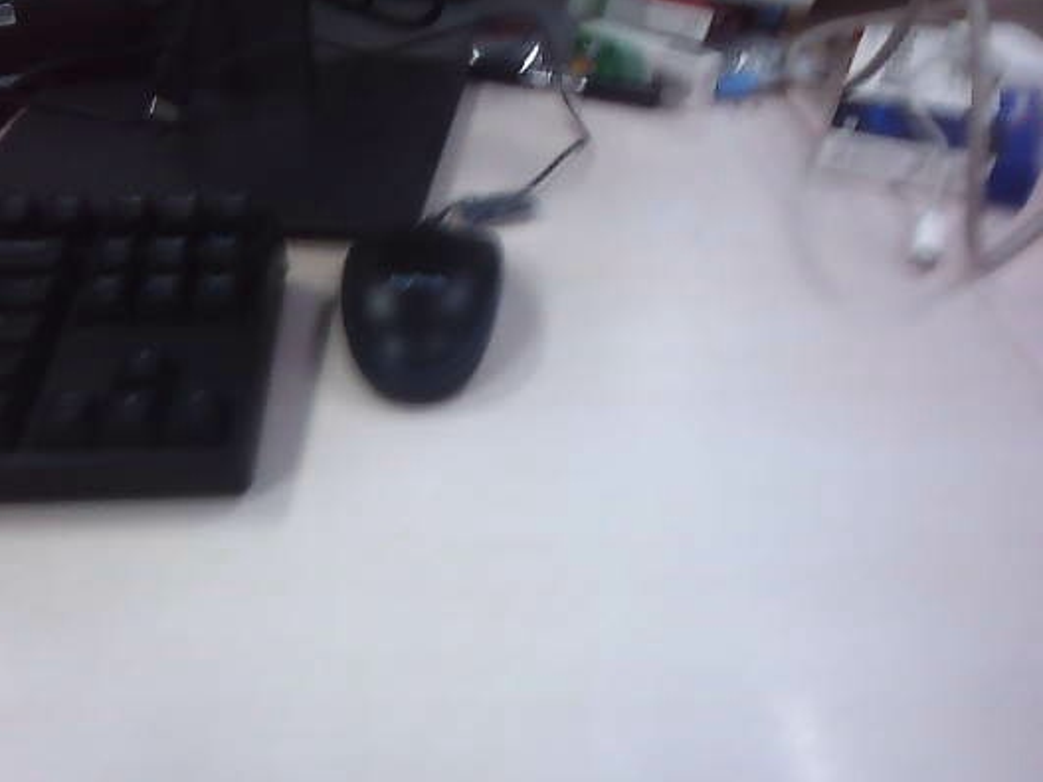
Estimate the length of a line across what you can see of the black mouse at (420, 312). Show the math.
Physical size ~ 5.6 cm
Opposite edges: (343, 312), (495, 312)
Size in pixels = 495 - 343 = 152 px
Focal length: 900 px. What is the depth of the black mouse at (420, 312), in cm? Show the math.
Distance = focal length * physical size / size in pixels = 900 * 5.6 / 152 = 33.2 cm
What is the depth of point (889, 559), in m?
0.27
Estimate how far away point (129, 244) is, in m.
0.33
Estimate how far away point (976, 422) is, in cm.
31.6
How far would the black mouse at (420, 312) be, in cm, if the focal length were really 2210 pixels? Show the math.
Distance = focal length * physical size / size in pixels = 2210 * 5.6 / 152 = 81.4 cm
